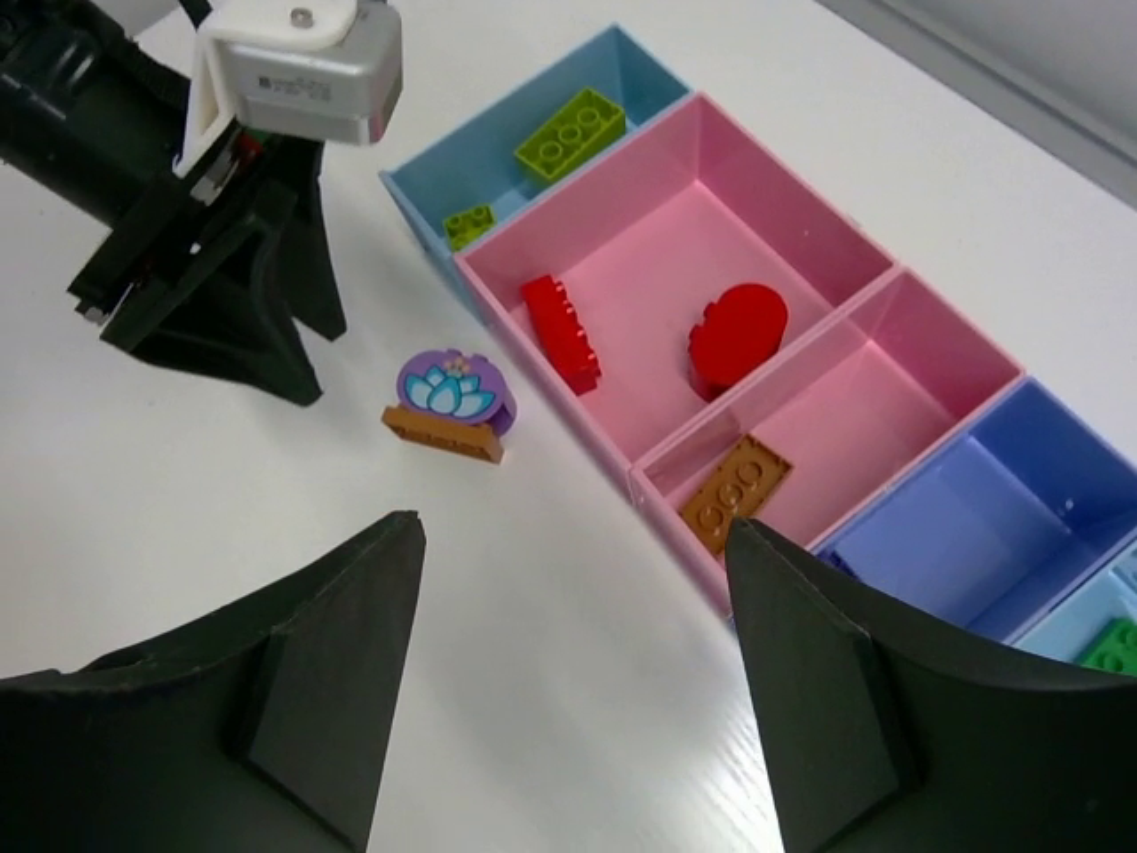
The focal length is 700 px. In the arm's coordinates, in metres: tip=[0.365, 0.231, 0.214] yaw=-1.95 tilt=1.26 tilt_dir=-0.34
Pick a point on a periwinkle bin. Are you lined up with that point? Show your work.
Periwinkle bin: pixel (977, 518)
Spot straight below the gripper: (627, 648)
Error right in the image ≈ 0.179 m
Error up in the image ≈ 0.059 m
Image right, in the arm's axes = (cos(yaw), sin(yaw)) = (cos(-1.95), sin(-1.95)) = (-0.370, -0.929)
Image up, in the arm's axes = (-sin(yaw), cos(yaw)) = (0.929, -0.370)
Move = error right × image right + error up × image up = 0.179 × (-0.370, -0.929) + 0.059 × (0.929, -0.370) = (-0.011, -0.188) m
Goal = tip + move = (0.365, 0.231) + (-0.011, -0.188) = (0.354, 0.043) m
Distance to move = √((-0.011)² + (-0.188)²) = 0.188 m
Lined up (within 0.02 m)? 0.188 ≥ 0.02, so no
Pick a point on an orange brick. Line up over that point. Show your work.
Orange brick: pixel (734, 487)
Spot straight below the gripper: (627, 648)
Error right in the image ≈ 0.058 m
Error up in the image ≈ 0.079 m
Image right, in the arm's axes = (cos(yaw), sin(yaw)) = (cos(-1.95), sin(-1.95)) = (-0.370, -0.929)
Image up, in the arm's axes = (-sin(yaw), cos(yaw)) = (0.929, -0.370)
Move = error right × image right + error up × image up = 0.058 × (-0.370, -0.929) + 0.079 × (0.929, -0.370) = (0.052, -0.083) m
Goal = tip + move = (0.365, 0.231) + (0.052, -0.083) = (0.417, 0.148) m
Distance to move = √(0.052² + (-0.083)²) = 0.098 m
Lined up to begin with (within 0.02 m)? 0.098 ≥ 0.02, so no
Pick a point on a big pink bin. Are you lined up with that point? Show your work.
Big pink bin: pixel (658, 249)
Spot straight below the gripper: (627, 648)
Error right in the image ≈ 0.026 m
Error up in the image ≈ 0.234 m
Image right, in the arm's axes = (cos(yaw), sin(yaw)) = (cos(-1.95), sin(-1.95)) = (-0.370, -0.929)
Image up, in the arm's axes = (-sin(yaw), cos(yaw)) = (0.929, -0.370)
Move = error right × image right + error up × image up = 0.026 × (-0.370, -0.929) + 0.234 × (0.929, -0.370) = (0.208, -0.111) m
Goal = tip + move = (0.365, 0.231) + (0.208, -0.111) = (0.573, 0.120) m
Distance to move = √(0.208² + (-0.111)²) = 0.236 m
Lined up (within 0.02 m)? 0.236 ≥ 0.02, so no
